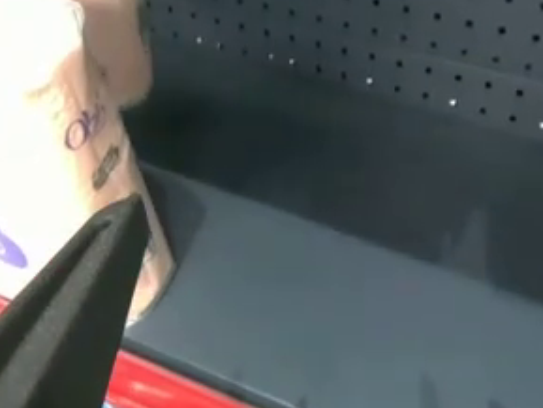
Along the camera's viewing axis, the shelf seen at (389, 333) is 0.376 m out.
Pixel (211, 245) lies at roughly 0.432 m from the camera.
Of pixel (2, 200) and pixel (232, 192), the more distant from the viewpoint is pixel (232, 192).
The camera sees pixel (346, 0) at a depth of 0.486 m.
